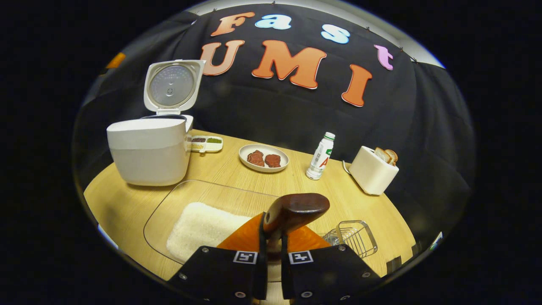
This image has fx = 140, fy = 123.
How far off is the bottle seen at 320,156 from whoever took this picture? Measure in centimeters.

Around 46.2cm.

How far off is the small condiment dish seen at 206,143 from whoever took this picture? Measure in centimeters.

Around 56.9cm.

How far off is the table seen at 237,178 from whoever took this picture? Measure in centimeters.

Around 41.6cm.

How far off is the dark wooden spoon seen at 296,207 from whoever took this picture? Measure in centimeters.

Around 6.8cm.

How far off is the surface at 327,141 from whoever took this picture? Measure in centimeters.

Around 44.7cm.

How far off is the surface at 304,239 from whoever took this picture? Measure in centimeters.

Around 8.8cm.

